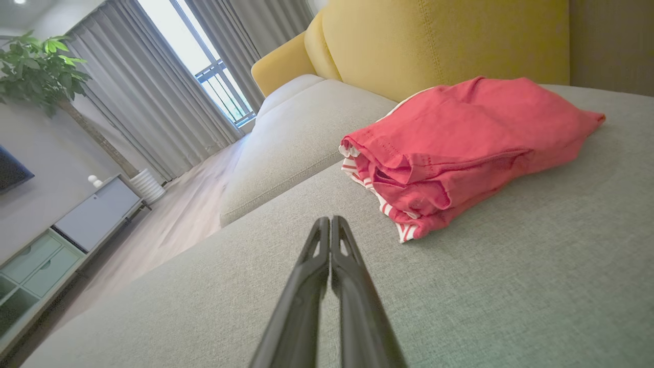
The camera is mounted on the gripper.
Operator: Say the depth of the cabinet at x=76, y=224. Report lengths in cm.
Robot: 193.6
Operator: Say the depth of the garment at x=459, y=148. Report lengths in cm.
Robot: 19.3
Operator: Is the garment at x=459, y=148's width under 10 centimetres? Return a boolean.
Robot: False
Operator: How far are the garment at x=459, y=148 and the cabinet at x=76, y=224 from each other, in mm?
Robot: 2736
